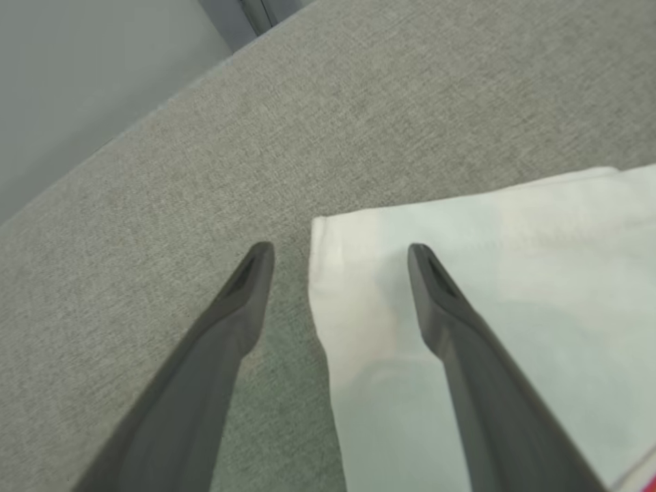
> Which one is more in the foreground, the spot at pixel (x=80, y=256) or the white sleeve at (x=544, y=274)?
white sleeve at (x=544, y=274)
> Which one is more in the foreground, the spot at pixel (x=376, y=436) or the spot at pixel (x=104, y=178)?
spot at pixel (x=376, y=436)
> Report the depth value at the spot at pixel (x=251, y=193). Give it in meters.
0.130
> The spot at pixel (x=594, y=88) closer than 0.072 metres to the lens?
nope
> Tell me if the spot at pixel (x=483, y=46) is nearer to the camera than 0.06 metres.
nope
